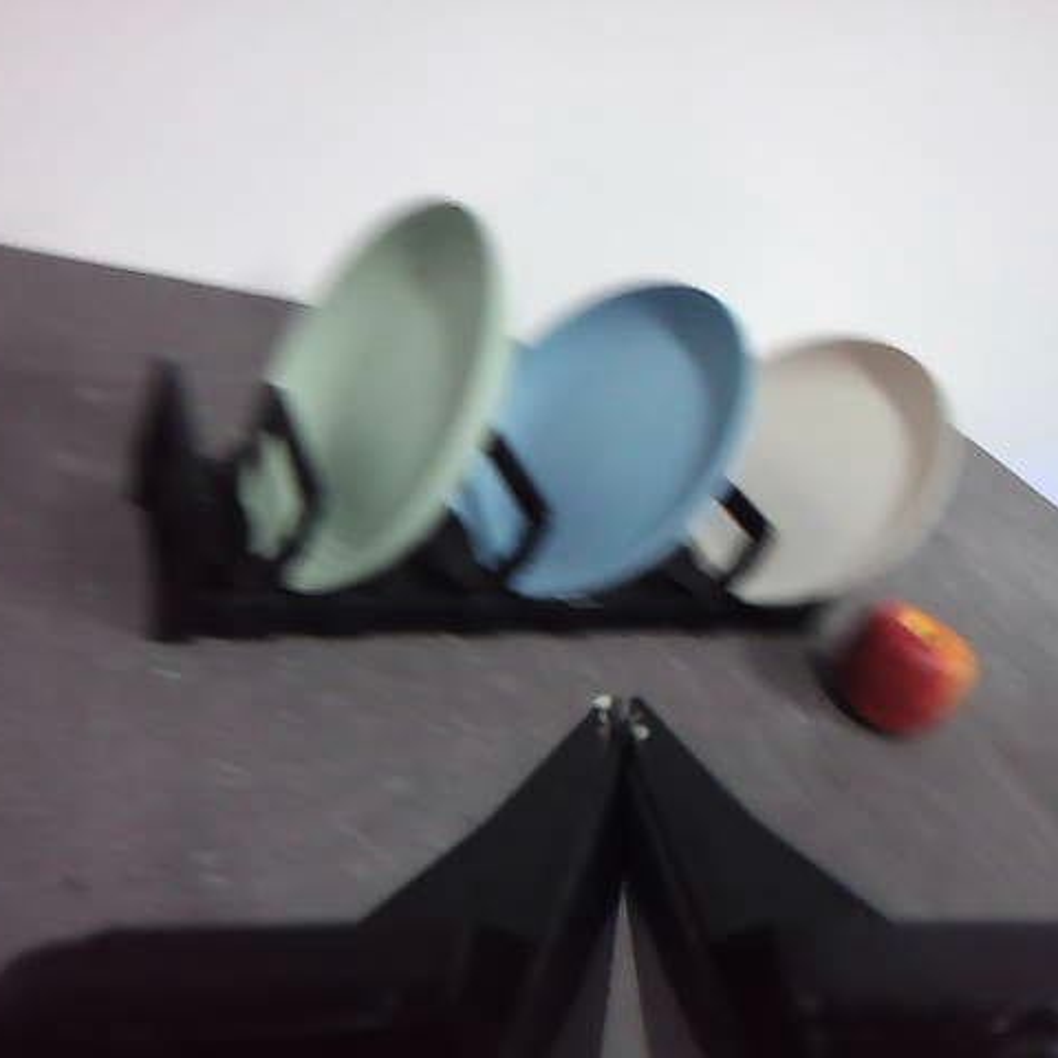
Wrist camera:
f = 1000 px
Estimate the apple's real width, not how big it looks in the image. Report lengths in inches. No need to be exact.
3

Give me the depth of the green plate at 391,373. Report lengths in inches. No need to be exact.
19

